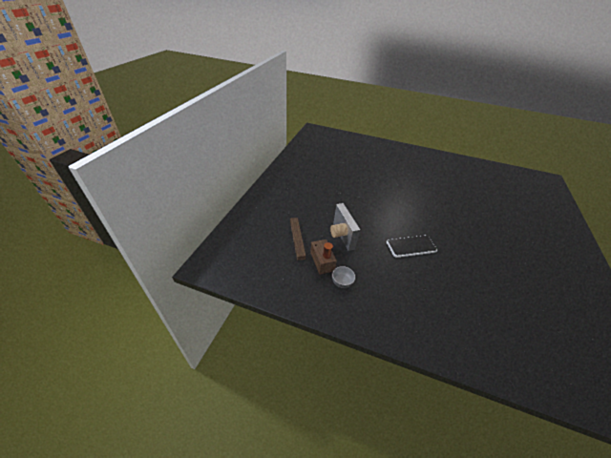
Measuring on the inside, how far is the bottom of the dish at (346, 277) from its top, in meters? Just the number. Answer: 0.03
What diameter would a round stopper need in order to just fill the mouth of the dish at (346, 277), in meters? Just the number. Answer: 0.06
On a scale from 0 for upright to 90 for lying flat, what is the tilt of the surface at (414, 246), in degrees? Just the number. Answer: 90
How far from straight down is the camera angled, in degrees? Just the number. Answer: 46
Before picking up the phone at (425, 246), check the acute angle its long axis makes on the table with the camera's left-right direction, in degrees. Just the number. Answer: 11
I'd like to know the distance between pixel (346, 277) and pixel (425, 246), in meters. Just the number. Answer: 0.30
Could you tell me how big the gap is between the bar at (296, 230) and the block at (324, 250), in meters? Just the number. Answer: 0.02
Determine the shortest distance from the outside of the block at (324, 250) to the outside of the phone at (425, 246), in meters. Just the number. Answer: 0.21
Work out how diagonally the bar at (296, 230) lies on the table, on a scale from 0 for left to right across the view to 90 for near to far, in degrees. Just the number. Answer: 81
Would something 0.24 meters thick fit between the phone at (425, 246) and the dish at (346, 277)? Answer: Nope
